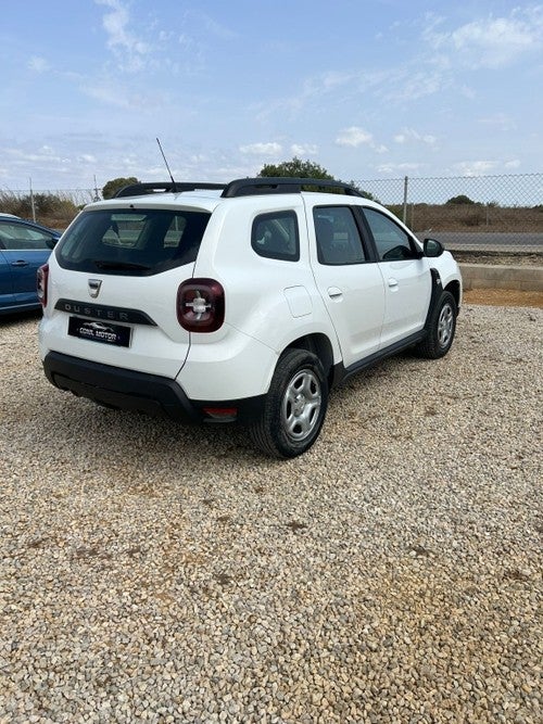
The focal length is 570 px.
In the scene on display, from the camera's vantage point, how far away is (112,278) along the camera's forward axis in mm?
3309

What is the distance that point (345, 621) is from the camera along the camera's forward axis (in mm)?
2332

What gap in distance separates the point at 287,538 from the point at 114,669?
41.6 inches

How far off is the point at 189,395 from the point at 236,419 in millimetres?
321

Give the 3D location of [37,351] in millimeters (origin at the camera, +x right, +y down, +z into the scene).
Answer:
(-2633, -122, 6402)

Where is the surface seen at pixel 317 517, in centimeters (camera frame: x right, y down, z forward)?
(25, 84, 309)

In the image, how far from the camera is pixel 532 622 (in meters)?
2.32

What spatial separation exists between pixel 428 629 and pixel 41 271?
3241mm

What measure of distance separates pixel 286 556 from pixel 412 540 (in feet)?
2.14

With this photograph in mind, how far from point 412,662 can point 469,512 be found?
1.17m

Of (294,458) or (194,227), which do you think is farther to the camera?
(294,458)

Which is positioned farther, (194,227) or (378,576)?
(194,227)

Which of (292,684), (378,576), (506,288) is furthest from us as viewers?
(506,288)

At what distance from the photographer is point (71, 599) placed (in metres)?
2.46

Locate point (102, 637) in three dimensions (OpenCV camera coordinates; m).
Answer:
(-0.67, 1.09, 2.25)

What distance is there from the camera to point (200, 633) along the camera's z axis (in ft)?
7.47

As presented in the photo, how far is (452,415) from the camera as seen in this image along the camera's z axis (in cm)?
449

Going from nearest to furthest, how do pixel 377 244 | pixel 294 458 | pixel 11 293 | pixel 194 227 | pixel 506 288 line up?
pixel 194 227 < pixel 294 458 < pixel 377 244 < pixel 11 293 < pixel 506 288

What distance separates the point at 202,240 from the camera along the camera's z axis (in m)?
3.14

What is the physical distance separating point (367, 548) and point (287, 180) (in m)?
2.42

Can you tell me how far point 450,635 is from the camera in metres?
2.25

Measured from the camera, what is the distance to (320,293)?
378cm

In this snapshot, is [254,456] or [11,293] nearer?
[254,456]
